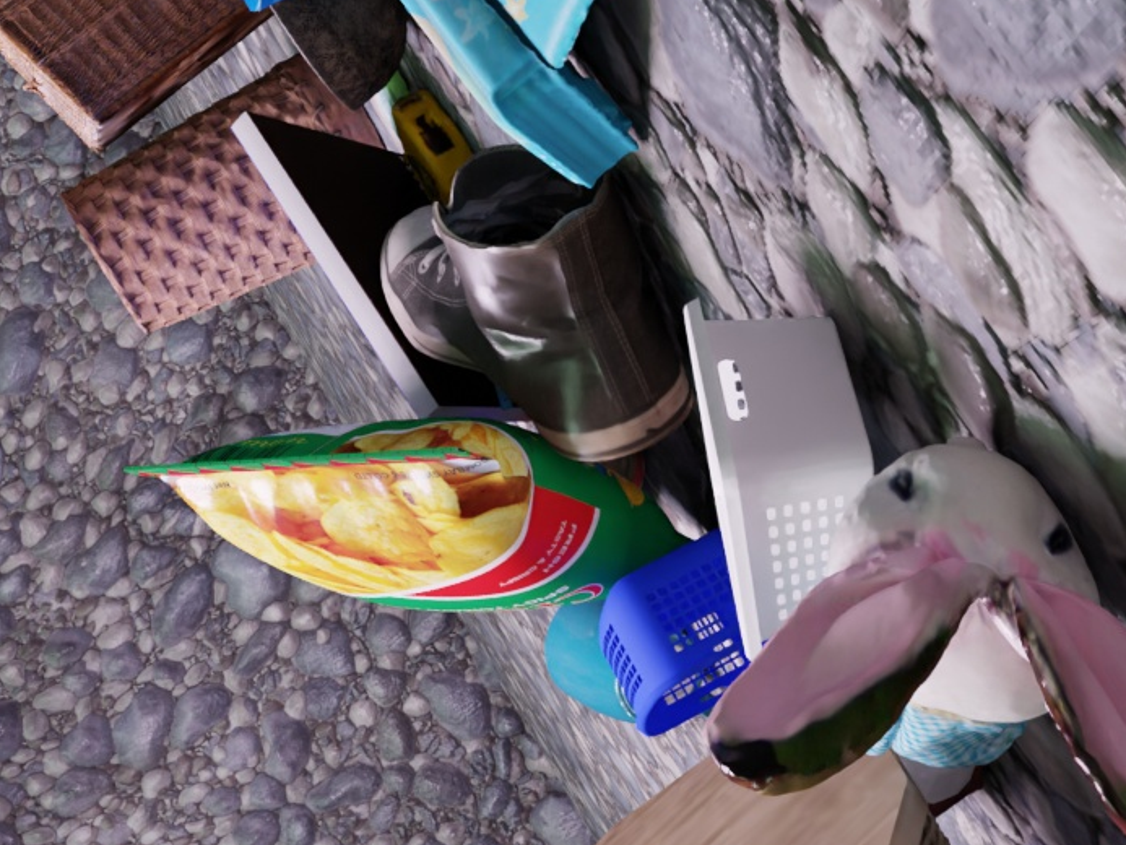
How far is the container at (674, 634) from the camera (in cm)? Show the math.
Endpoints: (640, 568), (708, 712)
True size ≈ 7.9 cm
Size in the image = √((708 - 640)² + (712 - 568)²) = 159 px
Focal length ≈ 1490 px
Distance = focal length · true size / size in the image = 1490 · 7.9 / 159 = 74.0 cm
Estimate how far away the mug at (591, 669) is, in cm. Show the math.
Endpoints: (584, 602), (618, 722)
True size ≈ 8.5 cm
Size in the image = √((618 - 584)² + (722 - 602)²) = 125 px
Distance = focal length · true size / size in the image = 1490 · 8.5 / 125 = 101.3 cm
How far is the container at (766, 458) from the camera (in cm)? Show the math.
Endpoints: (692, 301), (757, 654)
True size ≈ 12.7 cm
Size in the image = √((757 - 692)² + (654 - 301)²) = 359 px
Distance = focal length · true size / size in the image = 1490 · 12.7 / 359 = 52.7 cm
